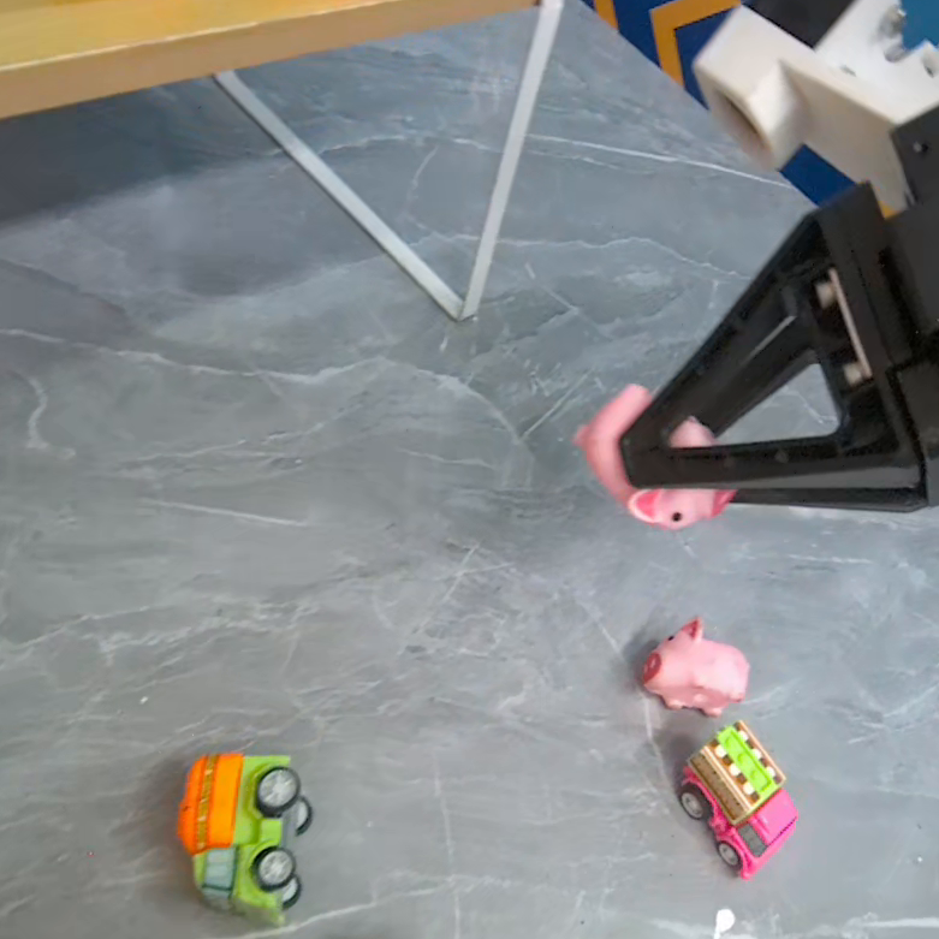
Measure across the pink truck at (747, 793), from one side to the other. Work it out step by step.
Physical span ≈ 3.7 cm
Opposite edges: (708, 826), (780, 768)
Span in pixels = √((780 - 708)² + (826 - 768)²) = 92 px
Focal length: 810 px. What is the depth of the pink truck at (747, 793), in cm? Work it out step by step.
Distance = focal length × physical span / span in pixels = 810 × 3.7 / 92 = 32.6 cm
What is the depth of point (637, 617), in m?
0.373
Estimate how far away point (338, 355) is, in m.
0.391
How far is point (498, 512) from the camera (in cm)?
37.7
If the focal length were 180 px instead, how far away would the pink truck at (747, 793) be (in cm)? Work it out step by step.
Distance = focal length × physical span / span in pixels = 180 × 3.7 / 92 = 7.2 cm
